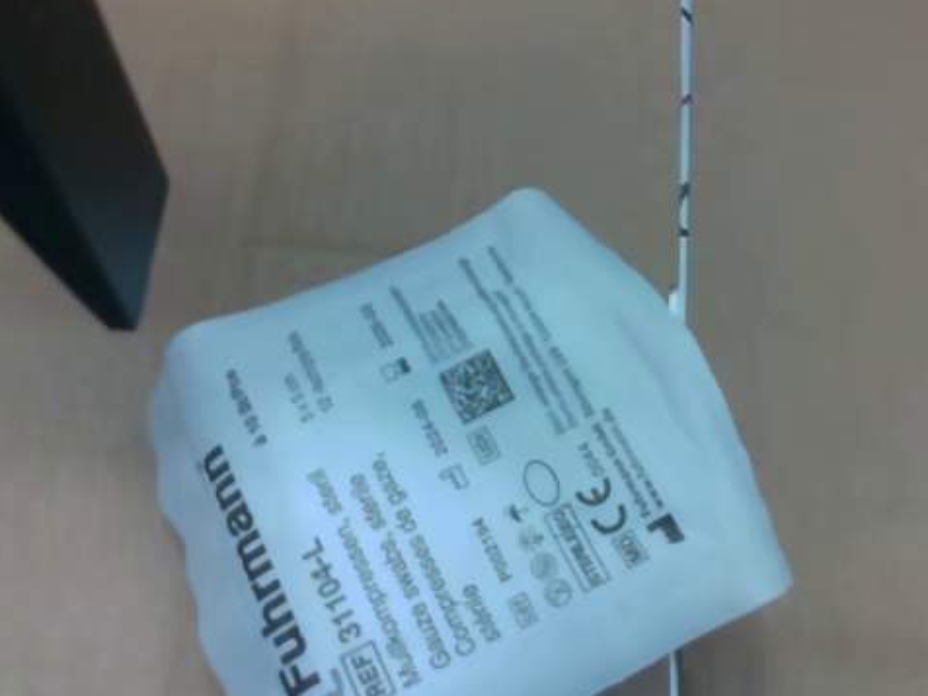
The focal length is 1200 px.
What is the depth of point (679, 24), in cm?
23.7
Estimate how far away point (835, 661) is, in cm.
18.8
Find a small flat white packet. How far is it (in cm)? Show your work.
Position in the image: (461, 523)
Endpoints: (197, 604), (720, 390)
Span in the image = √((720 − 197)² + (604 − 390)²) = 565 px
True span ≈ 8.1 cm
Depth = focal length × true span ÷ span in the image = 1200 × 8.1 ÷ 565 = 17.2 cm
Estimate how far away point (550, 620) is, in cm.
16.0
